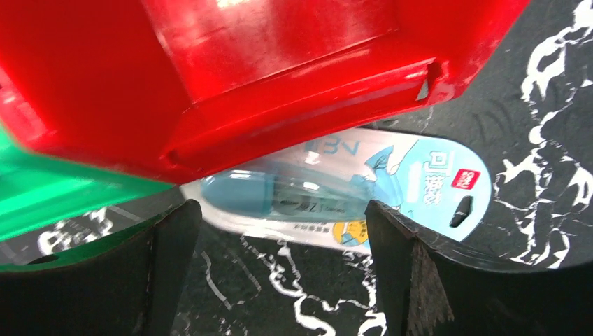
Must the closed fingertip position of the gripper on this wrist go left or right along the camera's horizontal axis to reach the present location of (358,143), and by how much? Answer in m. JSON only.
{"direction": "right", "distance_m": 0.039}

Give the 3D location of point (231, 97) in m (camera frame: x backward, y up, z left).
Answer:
(-0.130, 0.031, 0.028)

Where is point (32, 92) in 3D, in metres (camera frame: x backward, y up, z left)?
(-0.068, 0.018, 0.060)

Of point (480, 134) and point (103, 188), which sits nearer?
point (103, 188)

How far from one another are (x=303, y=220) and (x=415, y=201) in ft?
0.210

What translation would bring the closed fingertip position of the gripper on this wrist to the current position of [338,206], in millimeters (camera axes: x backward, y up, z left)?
(-22, -3, -31)

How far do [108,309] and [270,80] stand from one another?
0.329 feet

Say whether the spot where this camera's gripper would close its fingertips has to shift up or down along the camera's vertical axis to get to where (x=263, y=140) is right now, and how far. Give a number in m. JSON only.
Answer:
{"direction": "up", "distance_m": 0.029}

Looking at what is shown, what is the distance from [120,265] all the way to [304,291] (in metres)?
0.146

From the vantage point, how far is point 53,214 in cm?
13.2

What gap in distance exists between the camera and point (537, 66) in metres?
0.134

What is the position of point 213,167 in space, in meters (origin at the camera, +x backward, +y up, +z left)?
(-0.119, 0.001, 0.033)

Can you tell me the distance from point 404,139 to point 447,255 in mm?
85

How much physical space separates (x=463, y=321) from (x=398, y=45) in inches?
3.59

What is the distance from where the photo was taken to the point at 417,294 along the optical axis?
90 mm

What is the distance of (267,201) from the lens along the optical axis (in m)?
0.170

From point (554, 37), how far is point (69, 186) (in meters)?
0.211

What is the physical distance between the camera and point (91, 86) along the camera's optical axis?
84 millimetres

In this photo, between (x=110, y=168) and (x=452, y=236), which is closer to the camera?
(x=110, y=168)

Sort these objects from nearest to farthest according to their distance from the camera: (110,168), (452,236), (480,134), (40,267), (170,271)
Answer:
1. (40,267)
2. (110,168)
3. (170,271)
4. (480,134)
5. (452,236)

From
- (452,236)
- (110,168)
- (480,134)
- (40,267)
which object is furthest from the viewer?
(452,236)

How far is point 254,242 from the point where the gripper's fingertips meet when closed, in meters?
0.049

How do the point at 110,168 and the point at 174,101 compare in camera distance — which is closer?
the point at 110,168

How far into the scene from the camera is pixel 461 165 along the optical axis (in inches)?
6.22

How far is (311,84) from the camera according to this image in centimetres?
10.9

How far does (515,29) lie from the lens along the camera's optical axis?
12.8cm

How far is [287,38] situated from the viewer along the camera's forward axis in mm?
130
